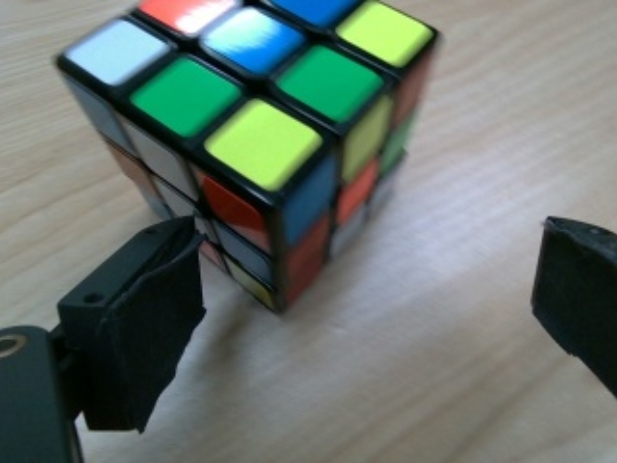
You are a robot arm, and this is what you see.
[request] Distance of the spot at pixel [380, 444] from the lens?
A) 16.8 centimetres B) 27.8 centimetres C) 10.2 centimetres
[reply] C)
[request] What depth does the camera see the spot at pixel [108, 193] at?
A) 13.5 centimetres B) 115.3 centimetres C) 56.4 centimetres D) 27.6 centimetres
[reply] A)
[request] please estimate depth for the spot at pixel [66, 182]
A) 21.7 centimetres B) 8.6 centimetres C) 13.7 centimetres
[reply] C)
[request] Is the spot at pixel [342, 396] at less than 20 centimetres from the camera?
A) Yes B) No
[reply] A)
[request] Is the spot at pixel [249, 367] out past 27 centimetres from the camera?
A) Yes B) No
[reply] B)
